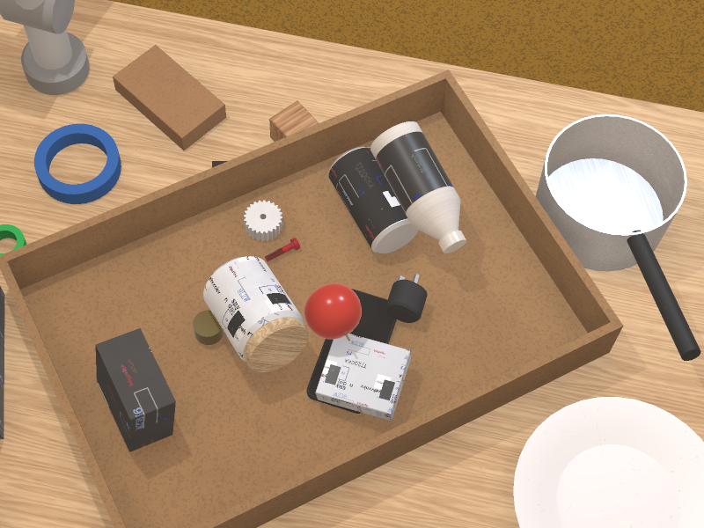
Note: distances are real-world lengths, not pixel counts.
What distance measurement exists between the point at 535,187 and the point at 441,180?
0.615 ft

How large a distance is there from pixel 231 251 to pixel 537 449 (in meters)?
0.438

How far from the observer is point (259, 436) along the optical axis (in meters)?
1.407

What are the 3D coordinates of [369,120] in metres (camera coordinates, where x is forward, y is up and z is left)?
(1.554, 0.180, -0.021)

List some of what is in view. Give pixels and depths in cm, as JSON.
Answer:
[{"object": "gear", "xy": [263, 220], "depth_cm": 151.5}, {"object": "box", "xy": [170, 97], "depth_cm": 158.8}]

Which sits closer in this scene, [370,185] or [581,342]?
[581,342]

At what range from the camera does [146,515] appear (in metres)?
1.361

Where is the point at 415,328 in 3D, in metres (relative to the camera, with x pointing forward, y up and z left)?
(1.476, -0.077, -0.076)

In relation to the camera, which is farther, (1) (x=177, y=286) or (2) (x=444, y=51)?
(2) (x=444, y=51)

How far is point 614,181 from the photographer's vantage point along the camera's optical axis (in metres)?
1.580

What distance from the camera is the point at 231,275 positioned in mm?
1400

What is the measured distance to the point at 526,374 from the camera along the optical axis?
1.378 meters

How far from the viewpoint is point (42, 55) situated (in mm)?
1571

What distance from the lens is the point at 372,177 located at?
149.6cm

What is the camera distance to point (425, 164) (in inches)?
56.87

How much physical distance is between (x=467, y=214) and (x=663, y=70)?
1.206ft

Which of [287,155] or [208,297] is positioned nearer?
[208,297]

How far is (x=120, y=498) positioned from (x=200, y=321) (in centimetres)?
22.1
